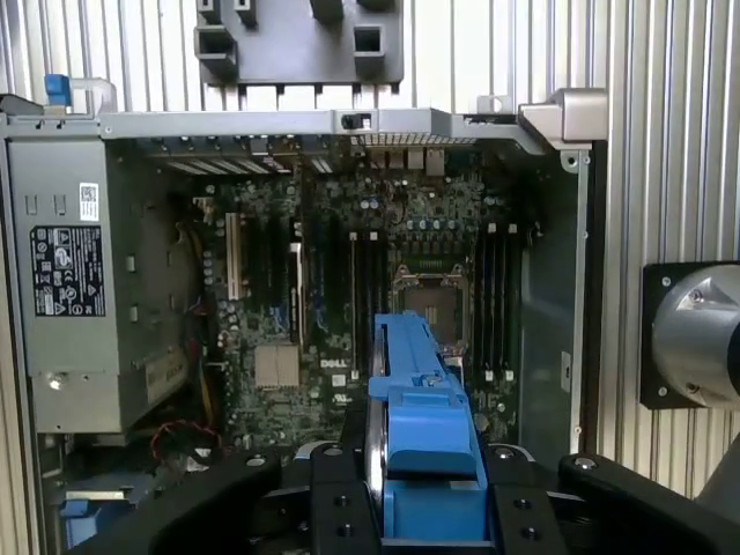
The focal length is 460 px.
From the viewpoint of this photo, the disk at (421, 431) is 0.106 meters away.
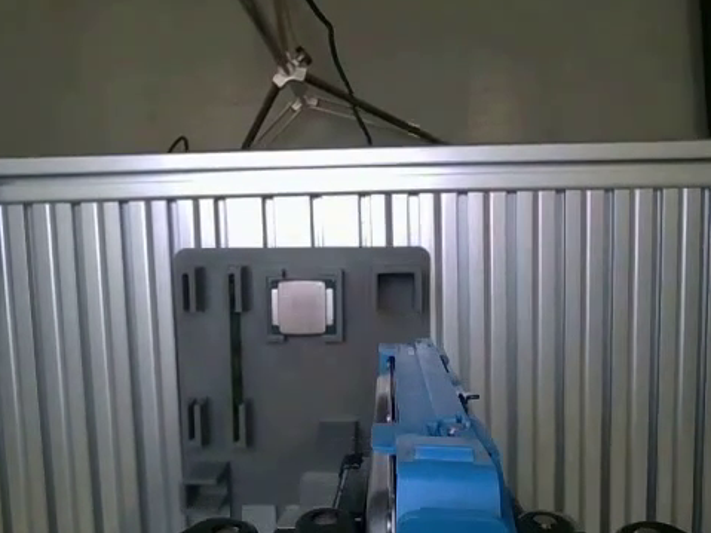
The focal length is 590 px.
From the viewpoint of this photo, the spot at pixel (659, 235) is 0.479 meters away.
